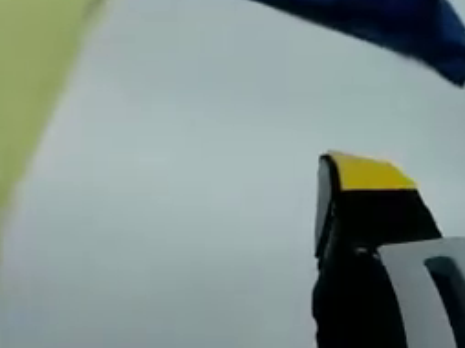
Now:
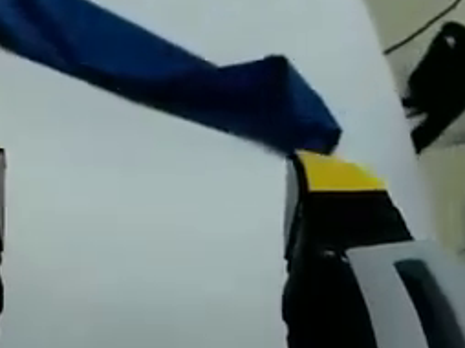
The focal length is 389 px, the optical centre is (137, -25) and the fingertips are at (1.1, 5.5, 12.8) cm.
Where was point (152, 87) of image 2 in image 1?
[322, 7]
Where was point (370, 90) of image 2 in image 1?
out of view
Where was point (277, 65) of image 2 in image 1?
out of view
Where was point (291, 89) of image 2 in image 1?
[440, 10]
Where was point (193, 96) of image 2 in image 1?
[357, 15]
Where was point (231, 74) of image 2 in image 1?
out of view
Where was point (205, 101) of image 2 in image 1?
[368, 21]
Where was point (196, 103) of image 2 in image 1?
[361, 22]
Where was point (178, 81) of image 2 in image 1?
[342, 2]
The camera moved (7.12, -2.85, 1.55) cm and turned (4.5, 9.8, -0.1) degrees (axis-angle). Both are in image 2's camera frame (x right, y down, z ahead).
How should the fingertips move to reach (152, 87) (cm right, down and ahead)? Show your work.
In image 1: (322, 7)
Lens distortion: too large to triangulate
Estimated depth: about 23.3 cm
Right of the camera: about 1.0 cm
Down from the camera: about 6.9 cm
Offset = (right, down, depth) - fingertips = (1.0, 6.9, 23.3) - (1.1, 5.5, 12.8) = (-0.1, 1.4, 10.5) cm
Would closing now pinch that exact spot? no
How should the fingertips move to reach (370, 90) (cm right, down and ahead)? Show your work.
In image 1: out of view, so can't triangulate
Estimated depth: about 24.9 cm
Right of the camera: about 17.8 cm
Down from the camera: about 8.8 cm
Offset = (right, down, depth) - fingertips = (17.8, 8.8, 24.9) - (1.1, 5.5, 12.8) = (16.7, 3.3, 12.1) cm
Would closing now pinch that exact spot? no
